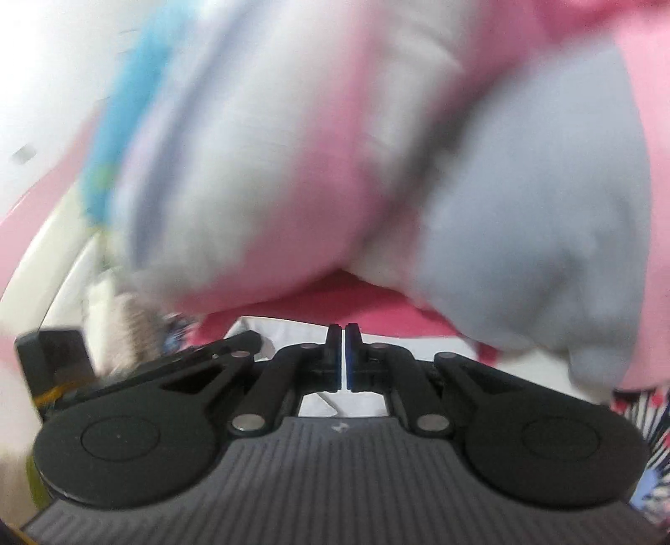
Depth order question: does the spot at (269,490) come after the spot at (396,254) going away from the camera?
No.
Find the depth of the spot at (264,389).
~7.1 centimetres.
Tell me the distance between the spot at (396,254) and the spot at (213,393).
~13.9 centimetres.
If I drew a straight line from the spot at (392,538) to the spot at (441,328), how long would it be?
~17.3 centimetres.
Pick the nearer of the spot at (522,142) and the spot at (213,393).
The spot at (213,393).
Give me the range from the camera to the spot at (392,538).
~3.2 centimetres.
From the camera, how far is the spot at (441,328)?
~19.3 centimetres.
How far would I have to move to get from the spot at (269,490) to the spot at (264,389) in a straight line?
~3.2 centimetres.
